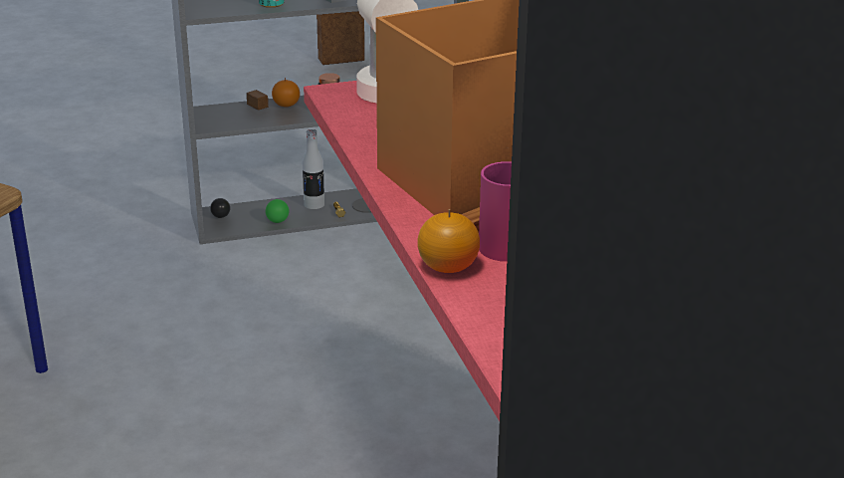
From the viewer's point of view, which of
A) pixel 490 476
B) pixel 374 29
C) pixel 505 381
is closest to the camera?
pixel 505 381

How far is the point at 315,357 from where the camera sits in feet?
9.763

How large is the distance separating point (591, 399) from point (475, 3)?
2.192 feet

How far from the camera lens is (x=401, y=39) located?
1.595 metres

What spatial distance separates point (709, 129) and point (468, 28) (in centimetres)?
63.7

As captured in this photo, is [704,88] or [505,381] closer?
[704,88]

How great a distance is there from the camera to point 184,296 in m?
3.213

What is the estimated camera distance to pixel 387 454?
2.657 m

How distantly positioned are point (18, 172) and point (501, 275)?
106.58 inches

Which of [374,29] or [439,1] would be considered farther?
[439,1]

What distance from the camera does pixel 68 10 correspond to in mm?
5190

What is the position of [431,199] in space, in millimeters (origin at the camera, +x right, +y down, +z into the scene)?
(12, -51, 1626)

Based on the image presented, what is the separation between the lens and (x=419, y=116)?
1601 millimetres

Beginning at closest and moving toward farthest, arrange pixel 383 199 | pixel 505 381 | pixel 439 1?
pixel 505 381
pixel 383 199
pixel 439 1

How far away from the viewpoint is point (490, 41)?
1.747 meters

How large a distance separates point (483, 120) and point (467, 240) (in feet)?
0.569

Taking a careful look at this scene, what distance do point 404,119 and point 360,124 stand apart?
0.254 metres

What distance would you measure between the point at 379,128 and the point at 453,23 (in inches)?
6.88

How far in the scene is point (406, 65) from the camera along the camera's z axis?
1.600 m

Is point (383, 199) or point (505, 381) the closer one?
point (505, 381)

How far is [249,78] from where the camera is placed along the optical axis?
178.79 inches

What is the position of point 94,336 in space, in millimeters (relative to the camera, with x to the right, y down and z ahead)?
(-798, 236, 3047)

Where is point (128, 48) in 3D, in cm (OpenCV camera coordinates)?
(-112.5, -73.1, 480.3)
